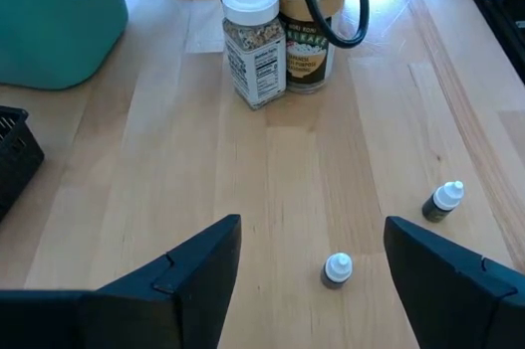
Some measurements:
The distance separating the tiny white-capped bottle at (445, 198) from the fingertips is 17 cm.
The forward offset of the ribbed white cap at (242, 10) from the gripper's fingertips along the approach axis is 17 cm.
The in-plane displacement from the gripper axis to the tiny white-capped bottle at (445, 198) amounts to 11 cm right and 4 cm down.
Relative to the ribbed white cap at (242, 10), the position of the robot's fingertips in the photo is lower.
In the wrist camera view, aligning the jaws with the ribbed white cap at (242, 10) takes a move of 4 cm left and 9 cm up.
